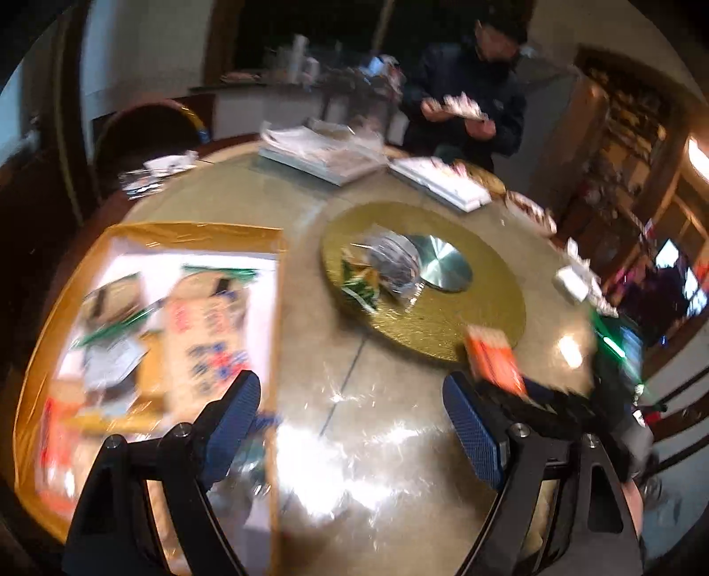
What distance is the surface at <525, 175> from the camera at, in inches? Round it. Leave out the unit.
50
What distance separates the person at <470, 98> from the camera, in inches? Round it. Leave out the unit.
26
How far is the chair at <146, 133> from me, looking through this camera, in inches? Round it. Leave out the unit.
37
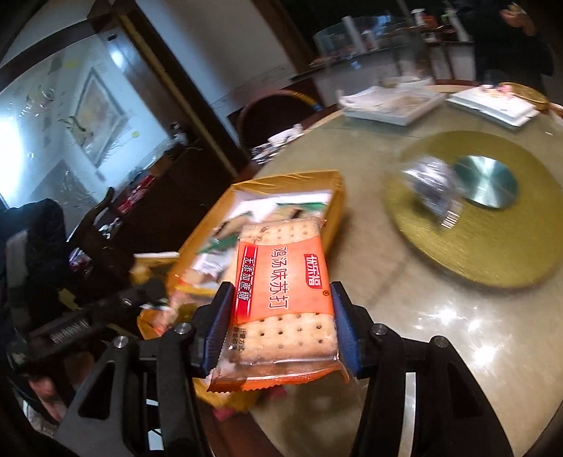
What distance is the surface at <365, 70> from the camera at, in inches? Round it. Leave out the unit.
43
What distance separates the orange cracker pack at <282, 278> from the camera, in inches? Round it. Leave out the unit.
4
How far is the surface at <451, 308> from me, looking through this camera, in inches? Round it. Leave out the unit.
6
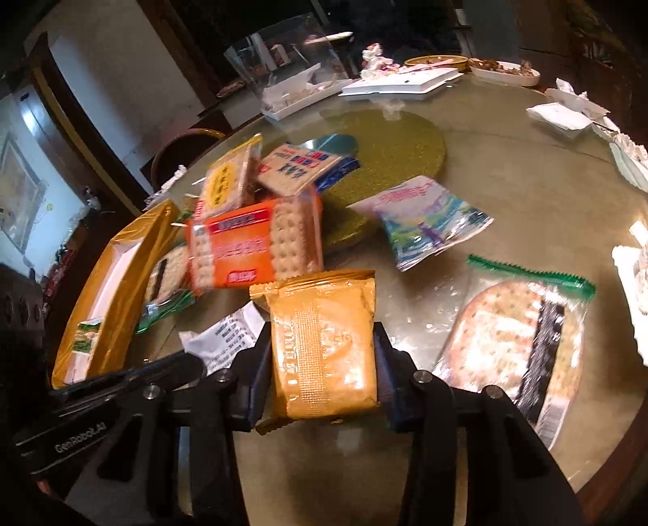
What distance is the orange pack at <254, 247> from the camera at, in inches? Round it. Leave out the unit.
6
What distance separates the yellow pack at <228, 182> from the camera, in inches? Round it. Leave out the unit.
8
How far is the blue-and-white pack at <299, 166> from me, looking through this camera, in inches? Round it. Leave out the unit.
8
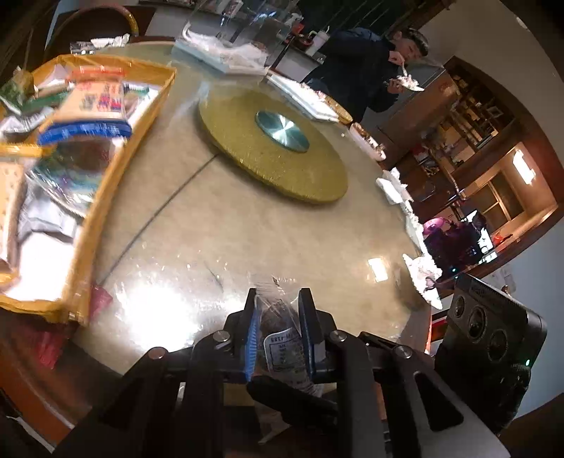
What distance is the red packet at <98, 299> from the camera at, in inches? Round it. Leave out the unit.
5
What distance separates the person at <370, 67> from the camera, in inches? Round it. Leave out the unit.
27
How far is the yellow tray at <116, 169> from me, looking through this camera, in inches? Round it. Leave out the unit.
4
